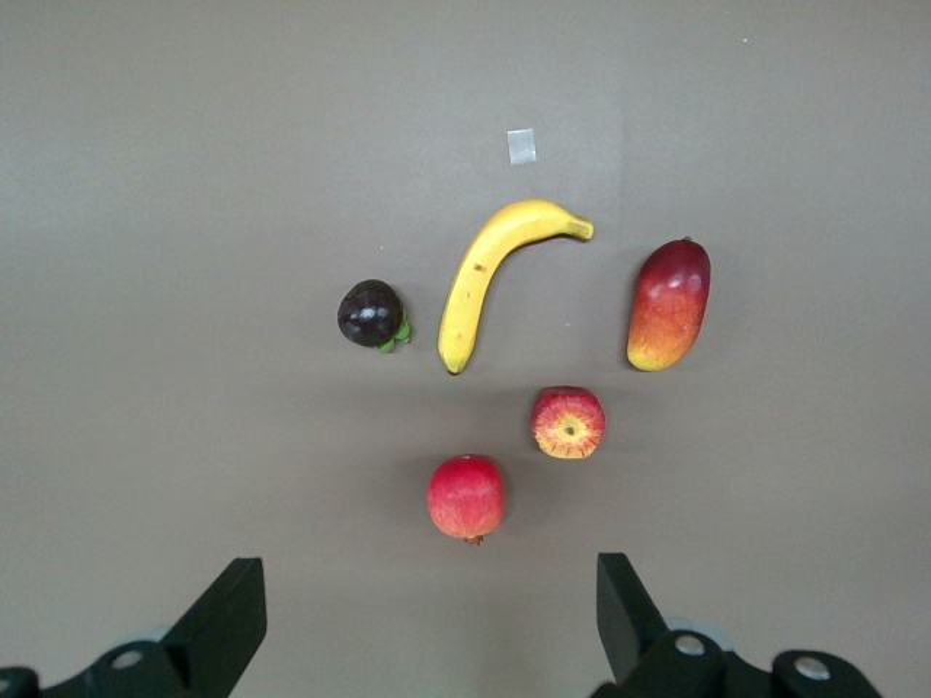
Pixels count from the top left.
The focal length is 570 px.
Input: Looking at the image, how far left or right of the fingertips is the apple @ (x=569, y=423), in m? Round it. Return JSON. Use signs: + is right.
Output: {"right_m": 0.10}
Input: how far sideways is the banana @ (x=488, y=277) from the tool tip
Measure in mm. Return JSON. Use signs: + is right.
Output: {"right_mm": 26}
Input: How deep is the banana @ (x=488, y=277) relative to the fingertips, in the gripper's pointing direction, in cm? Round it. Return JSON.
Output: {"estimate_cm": 36}
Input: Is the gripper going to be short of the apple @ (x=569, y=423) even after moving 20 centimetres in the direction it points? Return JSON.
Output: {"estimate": true}
